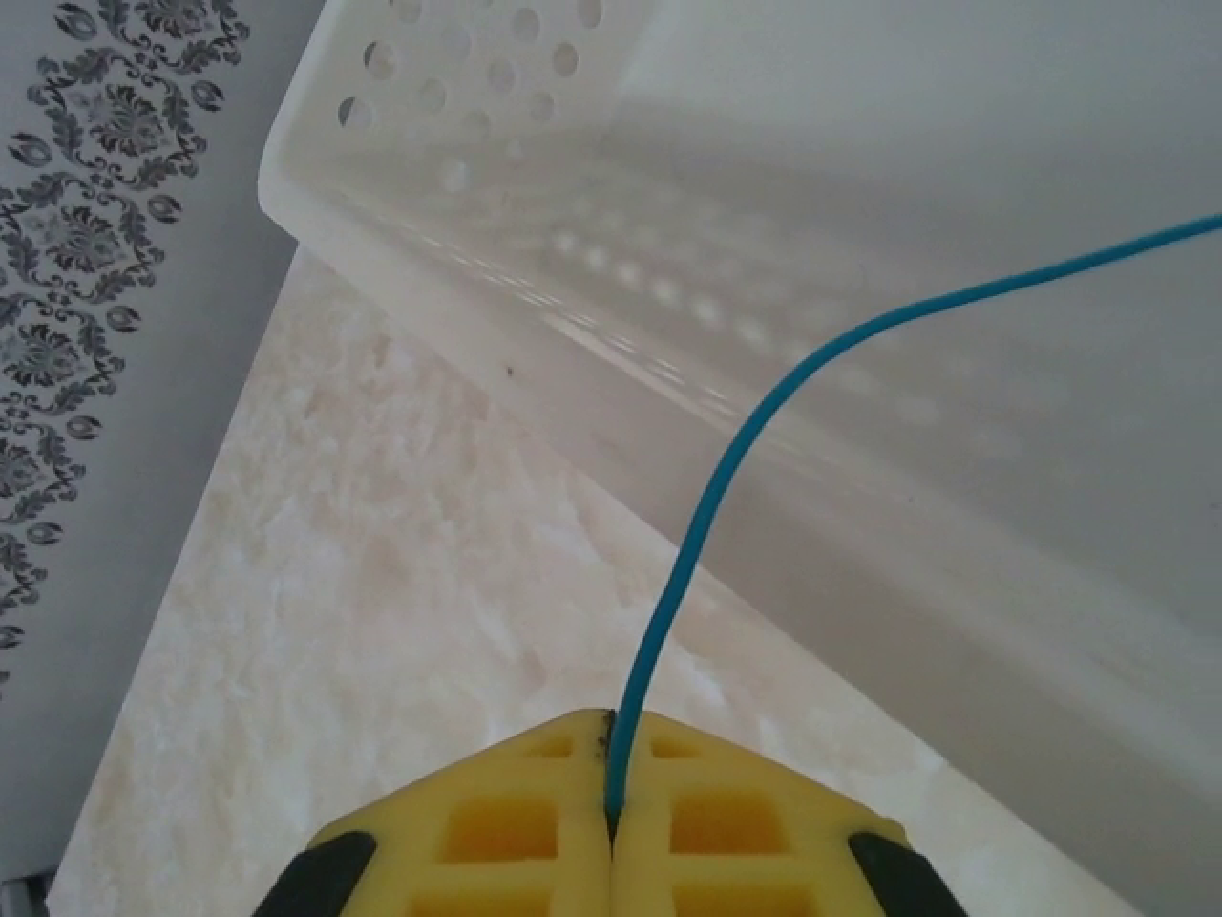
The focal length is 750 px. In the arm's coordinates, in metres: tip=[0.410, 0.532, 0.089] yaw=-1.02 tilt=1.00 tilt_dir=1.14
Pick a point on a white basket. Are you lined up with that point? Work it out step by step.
White basket: pixel (621, 205)
Spot straight below the gripper: (854, 738)
Error right in the picture ≈ -0.050 m
Error up in the picture ≈ 0.144 m
Picture right, in the arm's axes = (cos(yaw), sin(yaw)) = (cos(-1.02), sin(-1.02)) = (0.523, -0.852)
Picture up, in the arm's axes = (-sin(yaw), cos(yaw)) = (0.852, 0.523)
Move = error right · picture right + error up · picture up = -0.050 · (0.523, -0.852) + 0.144 · (0.852, 0.523) = (0.097, 0.118) m
New position = tip + move = (0.410, 0.532) + (0.097, 0.118) = (0.507, 0.650) m
Distance to move = √(0.097² + 0.118²) = 0.153 m
Lined up (within 0.02 m)? 0.153 ≥ 0.02, so no
